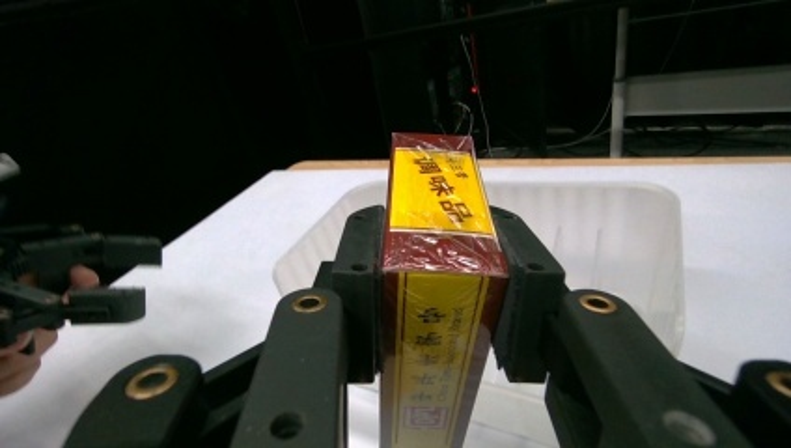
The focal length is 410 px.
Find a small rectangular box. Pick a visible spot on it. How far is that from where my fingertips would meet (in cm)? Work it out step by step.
Where the fingertips would meet: pixel (426, 247), depth ~ 11.2 cm
Small rectangular box: pixel (443, 258), depth ~ 7.9 cm
Ahead = object depth - fingertip depth = 7.9 - 11.2 = -3.3 cm
Right of the fingertips ~ 0.1 cm
Down from the fingertips ~ 0.0 cm
Distance = sqrt(ahead**2 + right**2 + down**2) = sqrt((-3.3)**2 + 0.1**2 + 0.0**2) = 3.3 cm
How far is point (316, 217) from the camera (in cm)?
53.0
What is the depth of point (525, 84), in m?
1.682
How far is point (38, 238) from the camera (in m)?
0.295
